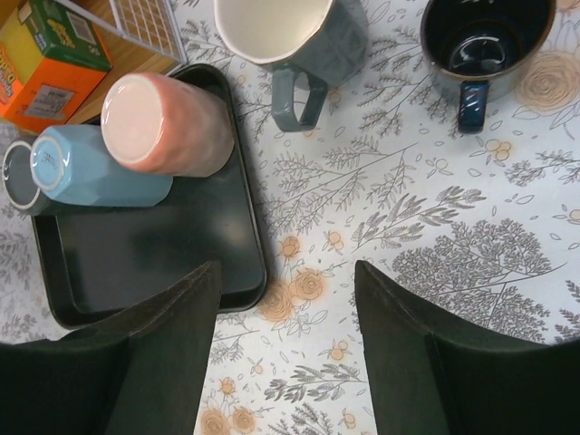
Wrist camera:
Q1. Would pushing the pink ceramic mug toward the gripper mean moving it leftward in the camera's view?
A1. no

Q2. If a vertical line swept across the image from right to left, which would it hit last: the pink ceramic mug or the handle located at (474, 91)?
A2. the pink ceramic mug

